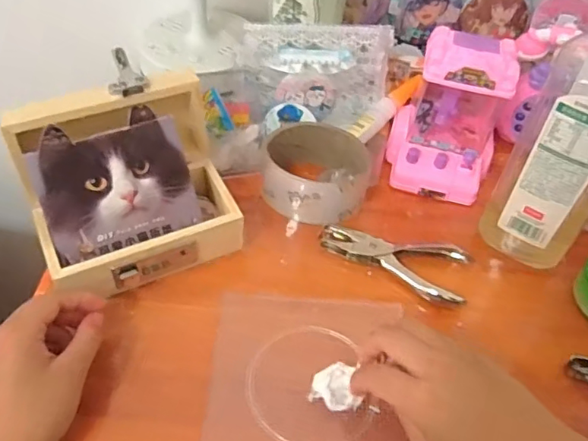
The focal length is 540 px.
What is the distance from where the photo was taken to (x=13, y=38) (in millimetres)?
856

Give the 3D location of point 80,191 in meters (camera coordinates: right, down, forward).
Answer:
(-0.153, -0.021, 0.386)

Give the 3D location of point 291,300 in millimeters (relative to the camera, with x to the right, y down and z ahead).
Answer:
(-2, 62, 427)

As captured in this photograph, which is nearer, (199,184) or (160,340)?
(160,340)

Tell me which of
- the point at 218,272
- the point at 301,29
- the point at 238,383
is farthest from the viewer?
the point at 301,29

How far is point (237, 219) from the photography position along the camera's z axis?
0.43 meters

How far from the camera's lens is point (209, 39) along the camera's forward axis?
0.54 m

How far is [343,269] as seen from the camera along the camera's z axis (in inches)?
17.71

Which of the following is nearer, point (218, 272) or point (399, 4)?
point (218, 272)

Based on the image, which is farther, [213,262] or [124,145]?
[213,262]

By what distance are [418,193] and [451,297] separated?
113mm

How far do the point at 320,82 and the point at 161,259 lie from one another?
0.24 metres

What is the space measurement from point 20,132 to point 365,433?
31.1cm

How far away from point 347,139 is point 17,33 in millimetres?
657

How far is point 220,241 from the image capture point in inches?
16.92

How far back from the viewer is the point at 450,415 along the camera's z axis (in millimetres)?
302

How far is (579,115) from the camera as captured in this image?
1.199 feet

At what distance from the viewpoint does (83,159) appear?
38.4 centimetres

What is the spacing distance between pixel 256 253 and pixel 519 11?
0.37 meters

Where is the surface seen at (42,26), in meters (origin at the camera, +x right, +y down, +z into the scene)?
(-0.413, -0.320, 0.878)

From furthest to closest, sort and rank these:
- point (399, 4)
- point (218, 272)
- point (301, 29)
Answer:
point (399, 4) > point (301, 29) > point (218, 272)

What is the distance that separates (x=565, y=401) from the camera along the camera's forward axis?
0.40 meters

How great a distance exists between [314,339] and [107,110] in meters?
0.23
